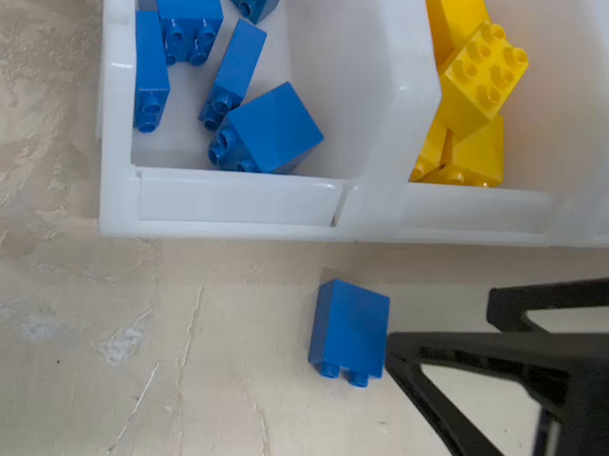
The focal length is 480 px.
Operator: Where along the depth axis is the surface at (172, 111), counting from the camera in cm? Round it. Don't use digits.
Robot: twenty-four centimetres
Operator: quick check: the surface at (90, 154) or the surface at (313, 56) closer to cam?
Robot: the surface at (90, 154)
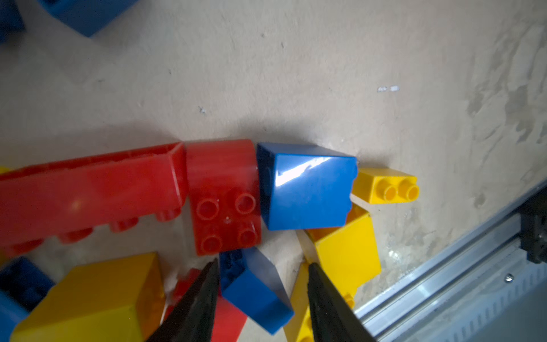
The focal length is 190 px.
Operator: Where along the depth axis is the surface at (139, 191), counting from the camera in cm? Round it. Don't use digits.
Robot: seven centimetres
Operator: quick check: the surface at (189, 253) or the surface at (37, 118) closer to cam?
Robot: the surface at (37, 118)
